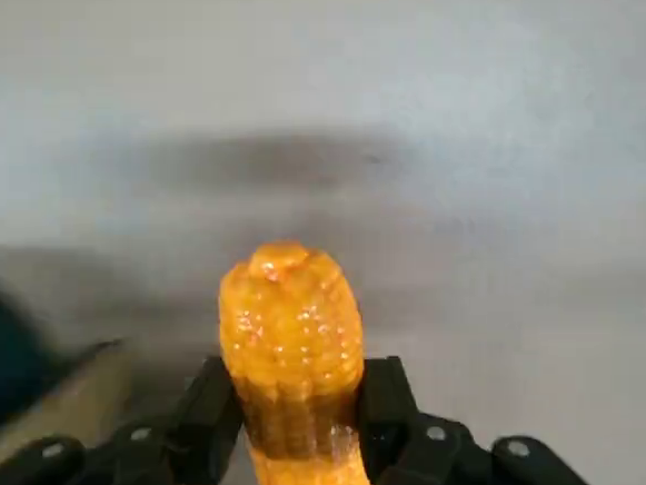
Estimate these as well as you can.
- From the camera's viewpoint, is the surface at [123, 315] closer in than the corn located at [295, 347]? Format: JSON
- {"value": false}
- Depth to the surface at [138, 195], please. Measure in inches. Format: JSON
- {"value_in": 9.9}
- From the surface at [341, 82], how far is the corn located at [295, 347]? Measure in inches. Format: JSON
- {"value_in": 6.3}
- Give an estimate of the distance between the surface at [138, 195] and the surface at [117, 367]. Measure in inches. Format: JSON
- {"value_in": 4.3}
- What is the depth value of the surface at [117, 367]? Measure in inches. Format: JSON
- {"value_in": 10.5}
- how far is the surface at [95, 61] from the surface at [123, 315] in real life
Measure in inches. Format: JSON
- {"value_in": 5.9}
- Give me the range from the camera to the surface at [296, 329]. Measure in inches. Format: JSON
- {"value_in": 4.4}
